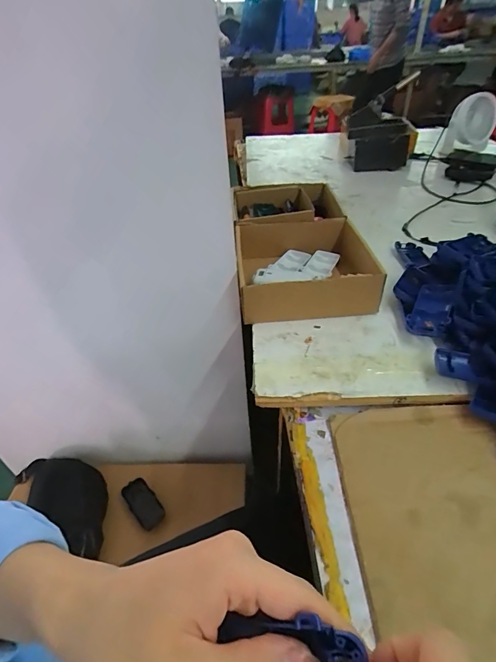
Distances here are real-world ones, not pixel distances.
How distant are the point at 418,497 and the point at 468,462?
2.88 inches

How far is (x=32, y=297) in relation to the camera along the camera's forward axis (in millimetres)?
551

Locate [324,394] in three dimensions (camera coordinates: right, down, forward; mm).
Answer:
(93, 77, 444)

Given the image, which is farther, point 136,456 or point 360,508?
point 136,456

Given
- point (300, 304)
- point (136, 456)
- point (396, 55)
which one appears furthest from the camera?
point (396, 55)

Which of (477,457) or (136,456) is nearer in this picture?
(477,457)

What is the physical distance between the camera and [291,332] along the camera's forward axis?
529 millimetres

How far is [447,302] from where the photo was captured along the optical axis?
1.697 ft

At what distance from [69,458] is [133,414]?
8.24 inches

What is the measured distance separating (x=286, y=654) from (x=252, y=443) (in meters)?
0.71

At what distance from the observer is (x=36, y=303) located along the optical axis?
557mm

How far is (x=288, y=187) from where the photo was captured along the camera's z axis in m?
0.76

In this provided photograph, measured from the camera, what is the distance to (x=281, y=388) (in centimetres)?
44.9

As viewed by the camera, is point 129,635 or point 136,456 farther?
point 136,456

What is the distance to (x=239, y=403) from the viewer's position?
74.6 cm

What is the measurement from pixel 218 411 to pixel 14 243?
46.2cm

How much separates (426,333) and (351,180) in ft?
1.94

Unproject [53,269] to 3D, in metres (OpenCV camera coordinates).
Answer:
(-0.284, -0.090, 0.535)

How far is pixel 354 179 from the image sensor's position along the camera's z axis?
0.94 m

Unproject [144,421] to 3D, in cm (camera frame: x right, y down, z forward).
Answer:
(-21.4, 18.7, 75.6)

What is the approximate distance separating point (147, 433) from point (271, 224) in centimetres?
50.1

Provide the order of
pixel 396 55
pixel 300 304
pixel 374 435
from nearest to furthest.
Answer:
pixel 374 435 < pixel 300 304 < pixel 396 55

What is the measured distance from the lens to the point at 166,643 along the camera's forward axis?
0.15 m
